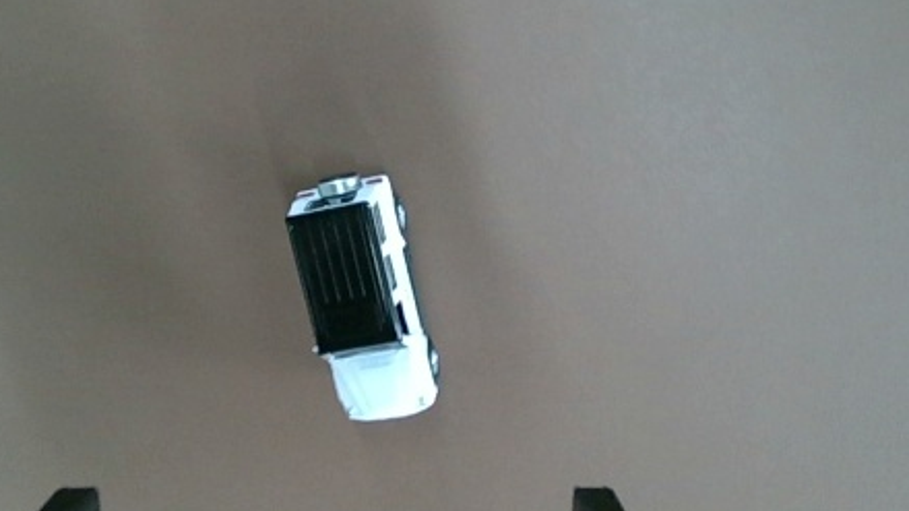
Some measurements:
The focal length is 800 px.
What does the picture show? A white toy vehicle with a black roof sits on a plain brownish-grey surface, with two dark gripper tips at the bottom edge.
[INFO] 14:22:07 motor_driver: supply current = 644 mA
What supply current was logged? 644 mA
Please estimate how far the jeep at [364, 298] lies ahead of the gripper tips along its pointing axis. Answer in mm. 218 millimetres
